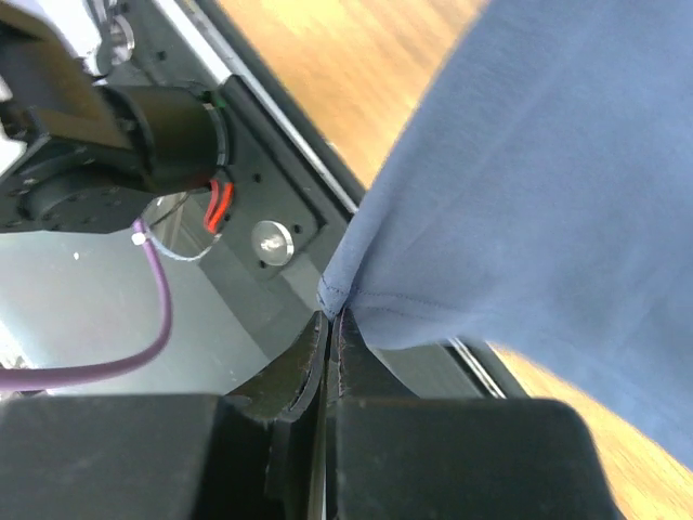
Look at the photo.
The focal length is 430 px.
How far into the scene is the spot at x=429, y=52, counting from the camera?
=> Roughly 196 mm from the viewpoint.
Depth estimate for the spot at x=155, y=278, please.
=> Somewhere near 357 mm.
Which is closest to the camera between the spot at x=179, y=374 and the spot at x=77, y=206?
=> Should be the spot at x=77, y=206.
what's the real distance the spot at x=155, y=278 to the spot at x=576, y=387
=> My estimate is 315 mm.
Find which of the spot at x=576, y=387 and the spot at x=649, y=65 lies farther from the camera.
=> The spot at x=576, y=387, I'd say.
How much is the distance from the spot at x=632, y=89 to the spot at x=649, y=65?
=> roughly 8 mm
